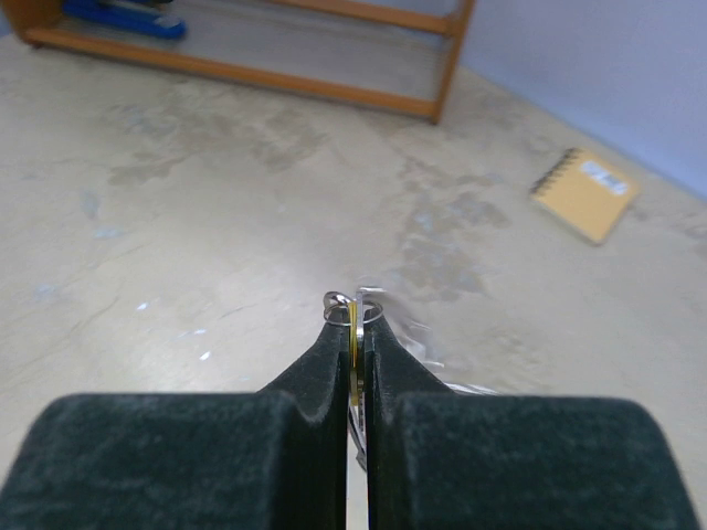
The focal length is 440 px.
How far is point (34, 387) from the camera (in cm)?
31.9
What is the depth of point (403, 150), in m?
0.474
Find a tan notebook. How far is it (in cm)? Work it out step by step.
Location: (582, 190)
Endpoints: (552, 168), (620, 215)
Span in the image = sqrt((620 - 552)^2 + (215 - 168)^2) = 83 px
True span ≈ 8.4 cm
Depth = focal length * true span / span in the image = 440 * 8.4 / 83 = 44.5 cm
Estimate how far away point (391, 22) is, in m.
0.567
